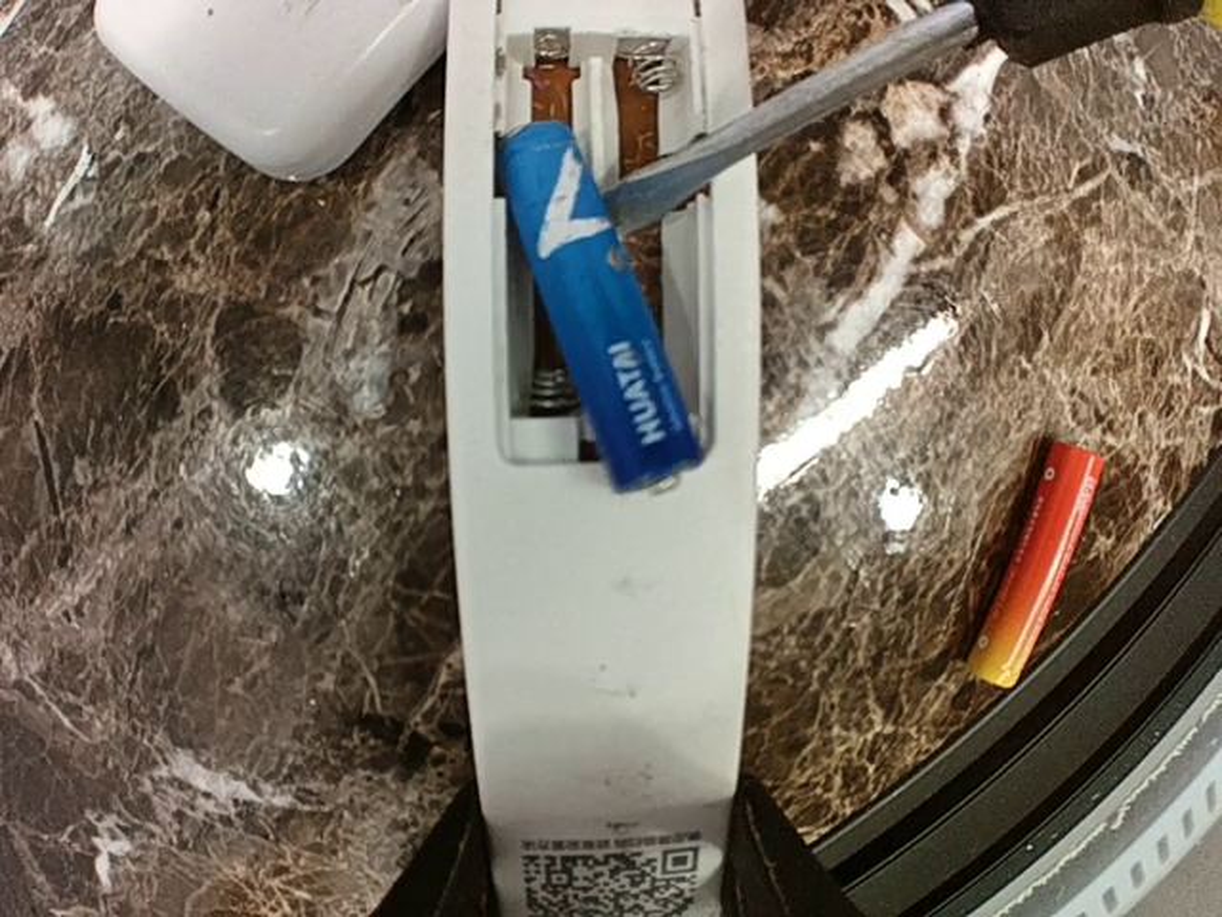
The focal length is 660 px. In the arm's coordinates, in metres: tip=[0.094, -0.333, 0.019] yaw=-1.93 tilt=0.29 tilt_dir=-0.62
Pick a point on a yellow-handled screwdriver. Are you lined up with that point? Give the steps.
Yellow-handled screwdriver: pixel (1033, 29)
Going straight down, the gripper lands at: (610, 808)
Offset right in the picture ≈ 0.031 m
Offset up in the picture ≈ 0.093 m
Picture right, in the arm's axes = (cos(yaw), sin(yaw)) = (cos(-1.93), sin(-1.93)) = (-0.352, -0.936)
Picture up, in the arm's axes = (-sin(yaw), cos(yaw)) = (0.936, -0.352)
Move = offset right × picture right + offset up × picture up = 0.031 × (-0.352, -0.936) + 0.093 × (0.936, -0.352) = (0.076, -0.062) m
Goal = tip + move = (0.094, -0.333) + (0.076, -0.062) = (0.170, -0.395) m
Distance to move = √(0.076² + (-0.062)²) = 0.098 m
Lined up (within 0.02 m)? 0.098 ≥ 0.02, so no
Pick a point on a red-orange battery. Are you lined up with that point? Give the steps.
Red-orange battery: pixel (1062, 505)
Going straight down, the gripper lands at: (610, 808)
Offset right in the picture ≈ 0.076 m
Offset up in the picture ≈ 0.045 m
Picture right, in the arm's axes = (cos(yaw), sin(yaw)) = (cos(-1.93), sin(-1.93)) = (-0.352, -0.936)
Picture up, in the arm's axes = (-sin(yaw), cos(yaw)) = (0.936, -0.352)
Move = offset right × picture right + offset up × picture up = 0.076 × (-0.352, -0.936) + 0.045 × (0.936, -0.352) = (0.015, -0.087) m
Goal = tip + move = (0.094, -0.333) + (0.015, -0.087) = (0.109, -0.420) m
Distance to move = √(0.015² + (-0.087)²) = 0.088 m
Lined up (within 0.02 m)? 0.088 ≥ 0.02, so no
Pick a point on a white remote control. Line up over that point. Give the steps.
White remote control: pixel (287, 81)
Going straight down, the gripper lands at: (610, 808)
Offset right in the picture ≈ -0.038 m
Offset up in the picture ≈ 0.104 m
Picture right, in the arm's axes = (cos(yaw), sin(yaw)) = (cos(-1.93), sin(-1.93)) = (-0.352, -0.936)
Picture up, in the arm's axes = (-sin(yaw), cos(yaw)) = (0.936, -0.352)
Move = offset right × picture right + offset up × picture up = -0.038 × (-0.352, -0.936) + 0.104 × (0.936, -0.352) = (0.111, -0.001) m
Goal = tip + move = (0.094, -0.333) + (0.111, -0.001) = (0.205, -0.334) m
Distance to move = √(0.111² + (-0.001)²) = 0.111 m
Lined up to begin with (within 0.02 m)? 0.111 ≥ 0.02, so no
